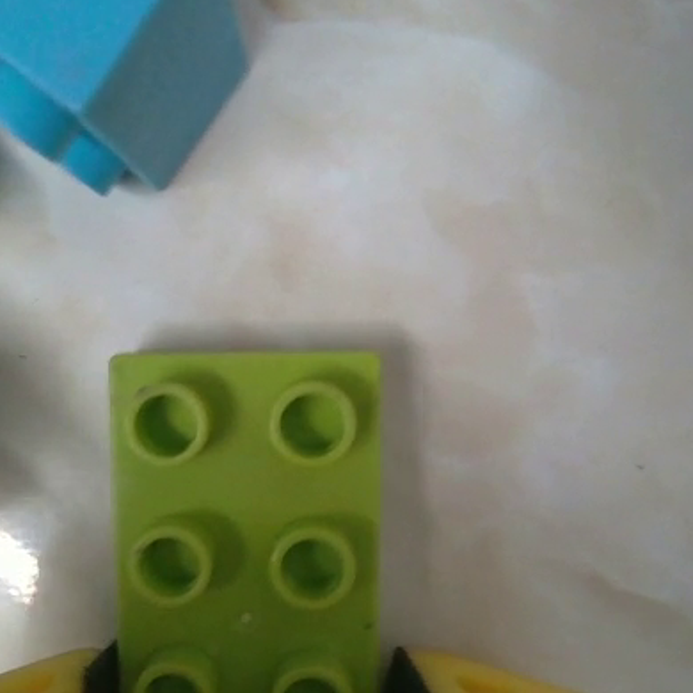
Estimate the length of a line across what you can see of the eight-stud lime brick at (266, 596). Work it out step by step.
Real span ≈ 3.0 cm
Opposite edges: (119, 596), (375, 596)
Span in pixels = 375 − 119 = 256 px
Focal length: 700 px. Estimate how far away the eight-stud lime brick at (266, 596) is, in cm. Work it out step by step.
Depth = focal length × real span / span in pixels = 700 × 3.0 / 256 = 8.2 cm
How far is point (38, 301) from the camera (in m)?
0.091
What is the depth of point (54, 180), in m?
0.089
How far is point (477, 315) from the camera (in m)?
0.087
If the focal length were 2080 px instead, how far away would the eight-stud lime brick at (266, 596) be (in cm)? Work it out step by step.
Depth = focal length × real span / span in pixels = 2080 × 3.0 / 256 = 24.4 cm
